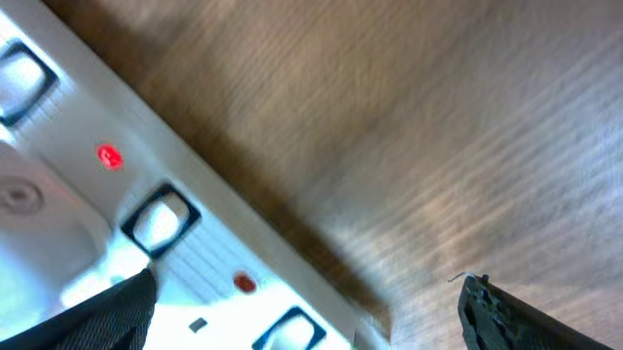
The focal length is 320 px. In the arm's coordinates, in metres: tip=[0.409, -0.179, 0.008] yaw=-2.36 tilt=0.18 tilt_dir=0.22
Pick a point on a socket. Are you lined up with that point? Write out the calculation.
Socket: at (164, 221)
Where the gripper would land: (310, 277)
Error right in the image ≈ -0.041 m
Error up in the image ≈ 0.021 m
Image right, in the arm's axes = (cos(yaw), sin(yaw)) = (cos(-2.36), sin(-2.36)) = (-0.710, -0.704)
Image up, in the arm's axes = (-sin(yaw), cos(yaw)) = (0.704, -0.710)
Move = error right · image right + error up · image up = -0.041 · (-0.710, -0.704) + 0.021 · (0.704, -0.710) = (0.044, 0.014) m
Target = tip + move = (0.409, -0.179) + (0.044, 0.014) = (0.453, -0.165) m
Distance to move = √(0.044² + 0.014²) = 0.046 m
Lined up (within 0.02 m)? 0.046 ≥ 0.02, so no
